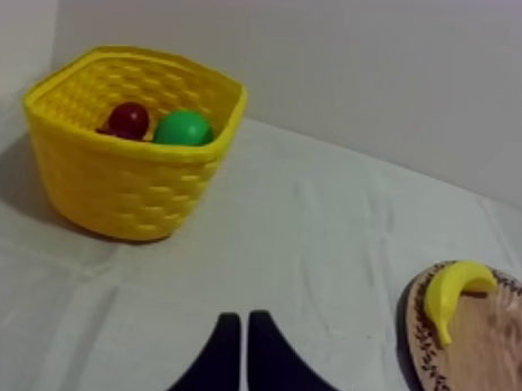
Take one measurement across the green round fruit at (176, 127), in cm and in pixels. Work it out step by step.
Actual size ~ 5.8 cm
Edges: (157, 127), (211, 127)
Size in the image = 211 - 157 = 54 px
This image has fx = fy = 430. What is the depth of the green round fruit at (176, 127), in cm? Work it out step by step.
Distance = focal length * actual size / size in the image = 430 * 5.8 / 54 = 46.2 cm
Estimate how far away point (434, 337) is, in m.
0.359
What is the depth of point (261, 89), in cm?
64.1
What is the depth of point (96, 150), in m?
0.305
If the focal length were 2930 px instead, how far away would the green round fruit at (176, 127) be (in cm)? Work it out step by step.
Distance = focal length * actual size / size in the image = 2930 * 5.8 / 54 = 314.7 cm
